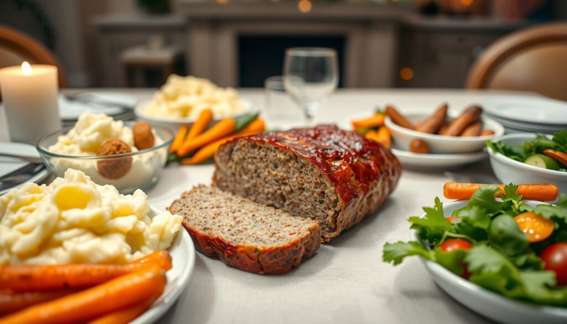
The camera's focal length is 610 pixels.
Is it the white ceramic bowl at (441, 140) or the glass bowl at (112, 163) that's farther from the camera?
white ceramic bowl
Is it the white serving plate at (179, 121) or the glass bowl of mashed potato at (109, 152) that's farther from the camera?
white serving plate
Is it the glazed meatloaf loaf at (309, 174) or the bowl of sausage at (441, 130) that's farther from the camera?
bowl of sausage
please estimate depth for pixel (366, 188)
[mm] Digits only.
648
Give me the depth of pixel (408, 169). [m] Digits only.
0.810
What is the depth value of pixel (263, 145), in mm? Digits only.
669
